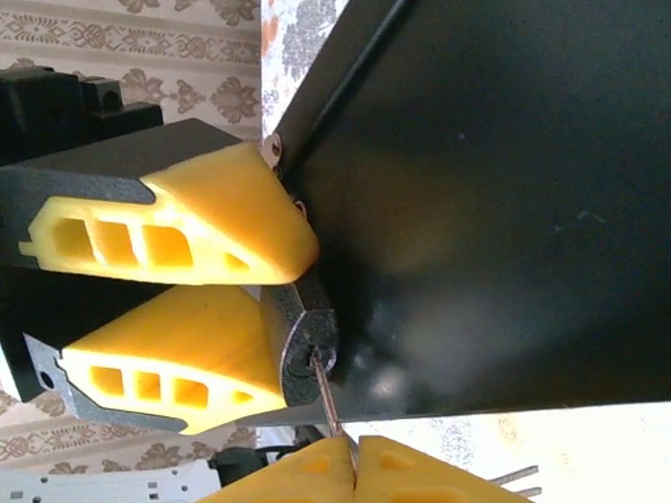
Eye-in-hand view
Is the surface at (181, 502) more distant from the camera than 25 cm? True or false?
true
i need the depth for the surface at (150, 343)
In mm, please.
139
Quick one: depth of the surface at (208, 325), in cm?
14.6
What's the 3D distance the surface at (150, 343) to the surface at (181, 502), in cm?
38.0
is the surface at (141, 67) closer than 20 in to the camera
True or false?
false
